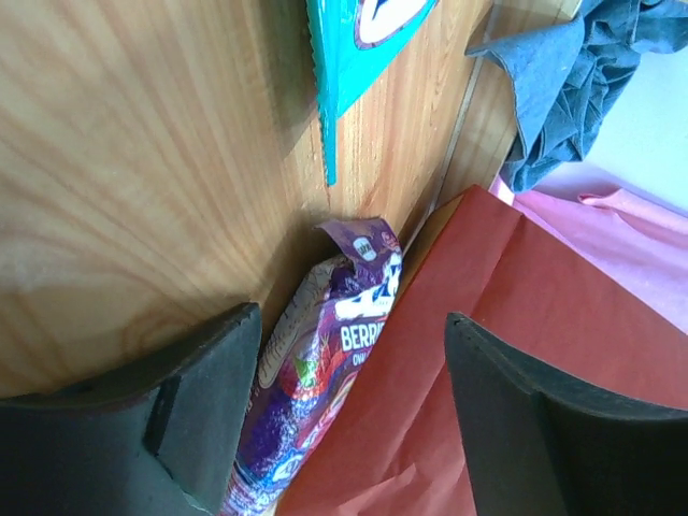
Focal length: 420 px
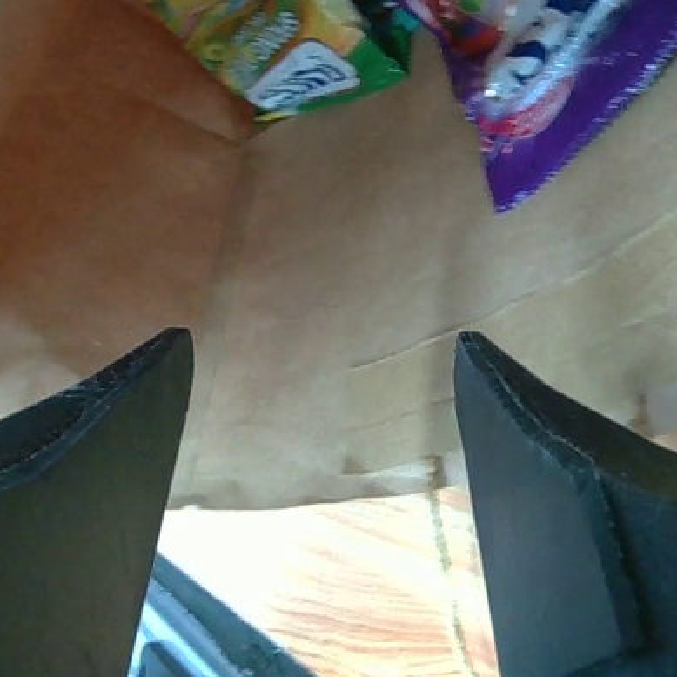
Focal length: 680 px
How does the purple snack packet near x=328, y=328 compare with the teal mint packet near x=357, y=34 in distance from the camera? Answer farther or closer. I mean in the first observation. Farther
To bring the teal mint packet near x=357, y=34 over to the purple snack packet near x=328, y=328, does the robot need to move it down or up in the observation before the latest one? Down
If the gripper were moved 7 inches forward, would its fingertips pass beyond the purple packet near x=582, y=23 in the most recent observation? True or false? True
